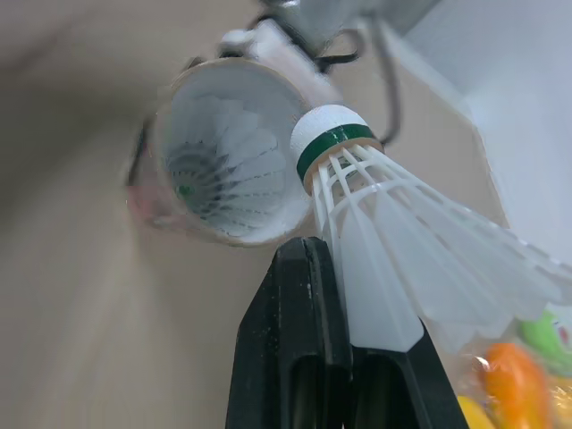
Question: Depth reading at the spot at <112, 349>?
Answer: 204 mm.

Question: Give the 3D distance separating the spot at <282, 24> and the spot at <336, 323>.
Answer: 210 mm.

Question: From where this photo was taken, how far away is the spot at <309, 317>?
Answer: 61 mm.

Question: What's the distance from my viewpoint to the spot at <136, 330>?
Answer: 216 mm.

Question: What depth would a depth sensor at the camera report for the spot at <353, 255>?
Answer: 69 mm.

